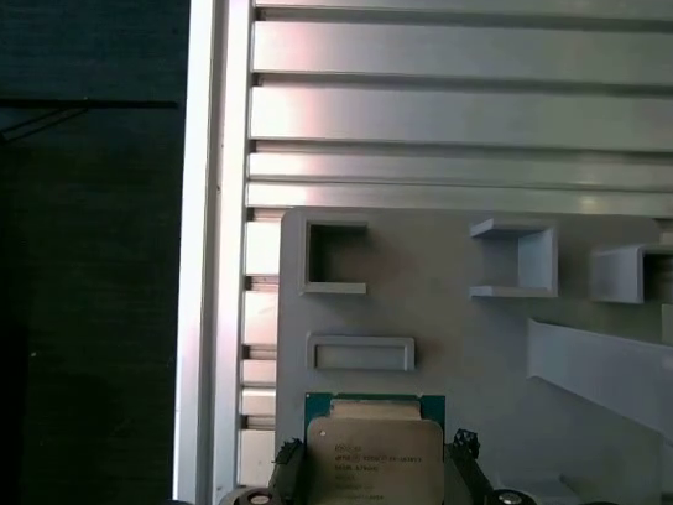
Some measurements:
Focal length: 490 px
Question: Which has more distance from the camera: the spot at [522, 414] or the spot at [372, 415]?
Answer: spot at [522, 414]

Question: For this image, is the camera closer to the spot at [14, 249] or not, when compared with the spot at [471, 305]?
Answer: No

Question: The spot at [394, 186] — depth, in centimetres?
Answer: 28.7

